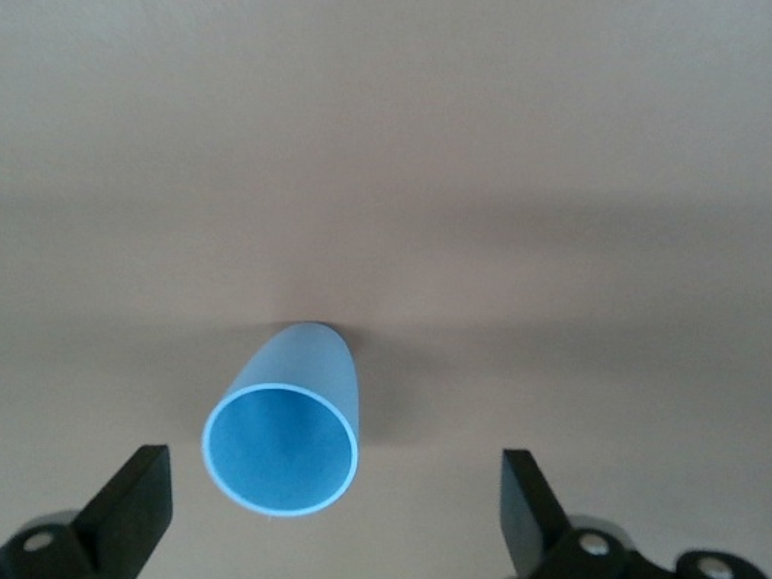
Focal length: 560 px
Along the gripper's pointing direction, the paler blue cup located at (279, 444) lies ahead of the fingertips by 6 inches.
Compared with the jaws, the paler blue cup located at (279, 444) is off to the left.
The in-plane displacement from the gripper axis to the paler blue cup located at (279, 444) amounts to 2 inches left and 3 inches down.
